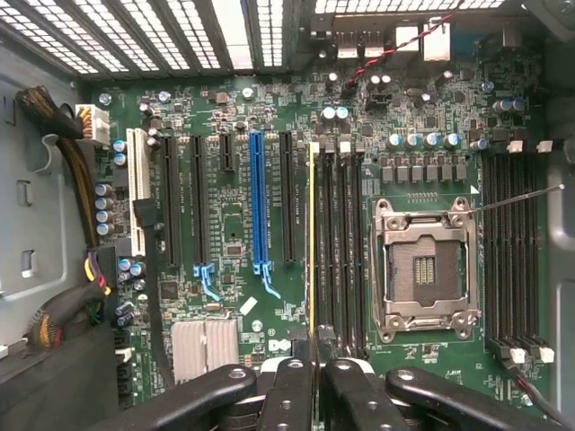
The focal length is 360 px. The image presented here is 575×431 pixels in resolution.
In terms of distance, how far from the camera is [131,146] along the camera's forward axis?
234mm

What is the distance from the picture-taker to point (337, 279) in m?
0.249

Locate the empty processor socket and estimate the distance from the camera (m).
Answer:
(425, 268), 0.250 m

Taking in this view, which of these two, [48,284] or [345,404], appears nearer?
[345,404]

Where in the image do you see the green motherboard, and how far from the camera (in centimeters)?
(225, 296), 25.1 centimeters

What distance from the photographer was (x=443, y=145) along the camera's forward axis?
0.819ft

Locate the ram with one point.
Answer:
(312,251)

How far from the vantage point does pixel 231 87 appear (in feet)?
0.812

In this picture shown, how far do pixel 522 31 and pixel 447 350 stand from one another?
224mm

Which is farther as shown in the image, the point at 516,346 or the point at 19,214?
the point at 516,346

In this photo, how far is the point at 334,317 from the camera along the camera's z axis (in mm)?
248

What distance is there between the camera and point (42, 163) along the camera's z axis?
0.203 m

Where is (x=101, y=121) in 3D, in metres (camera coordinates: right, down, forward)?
(-0.120, -0.064, 0.229)

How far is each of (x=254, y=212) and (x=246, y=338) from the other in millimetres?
91

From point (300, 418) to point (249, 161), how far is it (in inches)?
7.60

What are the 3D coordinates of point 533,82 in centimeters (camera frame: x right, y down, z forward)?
(17.7, -9.9, 25.0)

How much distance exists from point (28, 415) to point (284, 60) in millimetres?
231

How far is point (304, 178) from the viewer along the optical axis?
249mm

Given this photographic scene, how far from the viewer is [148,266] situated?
9.37 inches

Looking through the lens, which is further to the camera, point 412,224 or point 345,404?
point 412,224
